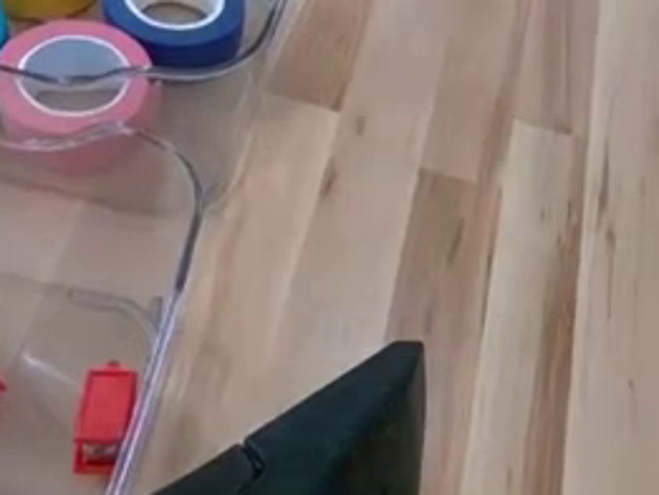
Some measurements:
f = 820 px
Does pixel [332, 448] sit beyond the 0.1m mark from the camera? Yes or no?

No

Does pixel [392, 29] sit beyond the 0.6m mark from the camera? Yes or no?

No

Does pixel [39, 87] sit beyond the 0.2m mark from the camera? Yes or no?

Yes

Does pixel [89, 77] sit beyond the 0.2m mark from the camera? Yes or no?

Yes

